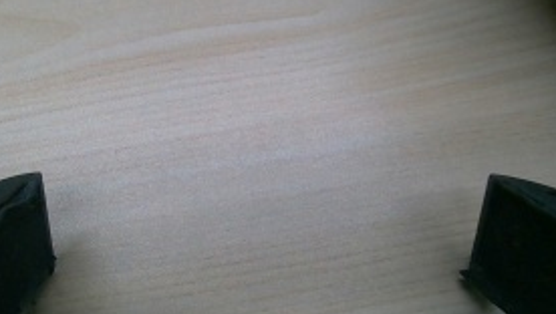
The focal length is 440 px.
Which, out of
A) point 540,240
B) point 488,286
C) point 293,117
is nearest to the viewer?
point 540,240

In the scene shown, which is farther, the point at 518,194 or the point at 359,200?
the point at 359,200

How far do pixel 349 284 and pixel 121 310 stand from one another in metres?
0.053

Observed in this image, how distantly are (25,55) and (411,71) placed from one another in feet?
0.369

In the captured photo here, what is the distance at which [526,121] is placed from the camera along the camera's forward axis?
129 mm

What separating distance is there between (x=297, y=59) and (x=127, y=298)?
3.12 inches

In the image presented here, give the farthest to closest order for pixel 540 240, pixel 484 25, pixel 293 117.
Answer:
pixel 484 25 > pixel 293 117 > pixel 540 240

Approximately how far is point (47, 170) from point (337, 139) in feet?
0.254

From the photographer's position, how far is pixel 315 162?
0.117 metres

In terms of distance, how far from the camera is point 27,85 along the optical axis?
11.7 cm

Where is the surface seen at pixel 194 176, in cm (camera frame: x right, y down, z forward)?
(-2.2, 0.5, 11.2)

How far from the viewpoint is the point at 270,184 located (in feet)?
0.372

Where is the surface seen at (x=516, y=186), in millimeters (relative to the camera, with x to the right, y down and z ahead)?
(42, 5, 84)

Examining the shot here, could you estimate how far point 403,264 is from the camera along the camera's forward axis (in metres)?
0.109

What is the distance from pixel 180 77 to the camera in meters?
0.122

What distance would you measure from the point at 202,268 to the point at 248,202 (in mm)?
20

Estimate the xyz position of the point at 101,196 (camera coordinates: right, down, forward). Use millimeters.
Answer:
(-45, 10, 107)

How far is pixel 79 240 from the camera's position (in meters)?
0.102

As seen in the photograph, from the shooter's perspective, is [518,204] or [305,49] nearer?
[518,204]

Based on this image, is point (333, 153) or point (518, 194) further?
point (333, 153)

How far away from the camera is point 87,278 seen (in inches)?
3.86

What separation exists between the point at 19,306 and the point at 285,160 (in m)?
0.070

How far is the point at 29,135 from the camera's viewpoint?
111 millimetres
